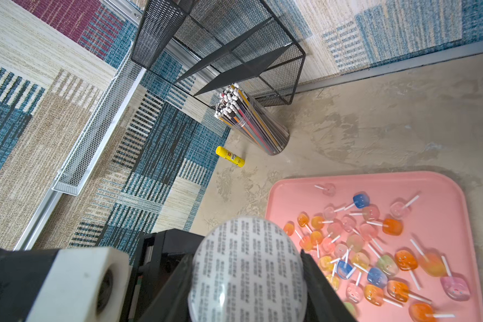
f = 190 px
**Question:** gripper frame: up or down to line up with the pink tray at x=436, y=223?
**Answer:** down

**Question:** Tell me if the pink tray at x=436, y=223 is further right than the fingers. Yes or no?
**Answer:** Yes

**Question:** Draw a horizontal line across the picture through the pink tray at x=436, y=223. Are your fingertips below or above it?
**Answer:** Below

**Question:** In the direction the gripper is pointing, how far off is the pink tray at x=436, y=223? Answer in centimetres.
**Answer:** 11.9

